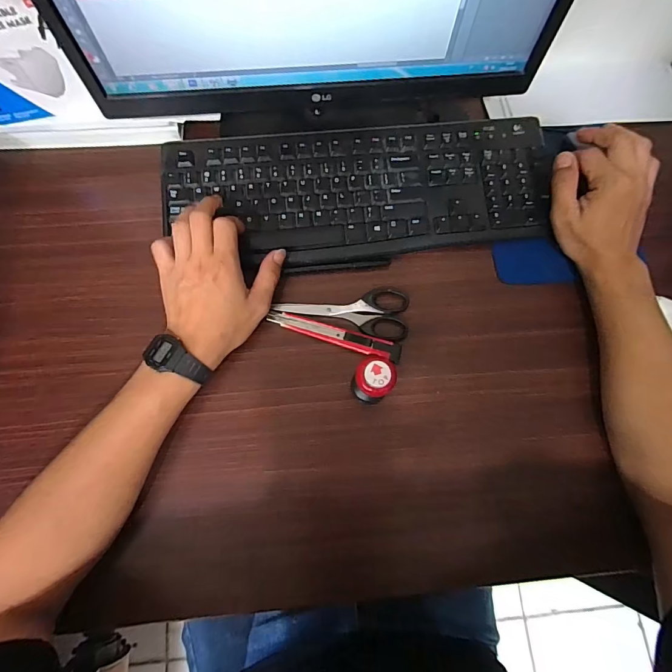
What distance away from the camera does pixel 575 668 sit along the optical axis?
969mm

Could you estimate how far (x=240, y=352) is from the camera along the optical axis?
406mm

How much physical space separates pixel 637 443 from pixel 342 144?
426 mm

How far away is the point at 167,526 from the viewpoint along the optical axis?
15.52 inches

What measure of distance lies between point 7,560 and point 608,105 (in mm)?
852

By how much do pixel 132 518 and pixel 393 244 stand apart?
38.4cm

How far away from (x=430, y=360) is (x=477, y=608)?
353 mm

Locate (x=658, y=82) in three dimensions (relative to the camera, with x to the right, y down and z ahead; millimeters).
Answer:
(422, -331, 511)

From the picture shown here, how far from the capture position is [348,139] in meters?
0.447

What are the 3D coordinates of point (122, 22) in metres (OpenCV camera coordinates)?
(-0.177, -0.260, 0.324)

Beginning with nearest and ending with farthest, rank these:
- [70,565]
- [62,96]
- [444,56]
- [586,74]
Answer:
1. [70,565]
2. [444,56]
3. [62,96]
4. [586,74]

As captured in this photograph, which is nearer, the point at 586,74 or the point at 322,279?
the point at 322,279

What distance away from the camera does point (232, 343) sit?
388mm

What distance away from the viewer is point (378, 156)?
446 mm

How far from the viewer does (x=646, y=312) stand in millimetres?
388

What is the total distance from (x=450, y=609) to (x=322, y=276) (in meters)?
0.434

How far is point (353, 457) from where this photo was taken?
408 mm

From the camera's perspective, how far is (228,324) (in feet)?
1.242

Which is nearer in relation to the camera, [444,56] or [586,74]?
[444,56]

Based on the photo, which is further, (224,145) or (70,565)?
(224,145)

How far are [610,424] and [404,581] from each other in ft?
0.965

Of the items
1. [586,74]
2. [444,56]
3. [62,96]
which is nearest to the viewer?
[444,56]

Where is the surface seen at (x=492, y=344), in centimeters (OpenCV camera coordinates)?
(16.8, 0.9, 41.9)
